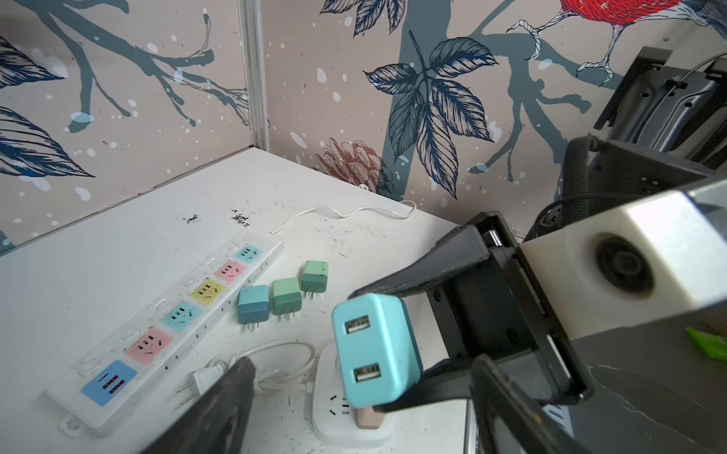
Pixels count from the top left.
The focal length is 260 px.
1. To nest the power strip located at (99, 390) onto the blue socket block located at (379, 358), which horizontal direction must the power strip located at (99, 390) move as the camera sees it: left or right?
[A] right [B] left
A
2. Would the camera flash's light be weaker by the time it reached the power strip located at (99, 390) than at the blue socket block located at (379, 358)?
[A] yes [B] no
A
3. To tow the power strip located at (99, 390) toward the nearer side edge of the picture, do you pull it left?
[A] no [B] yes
B
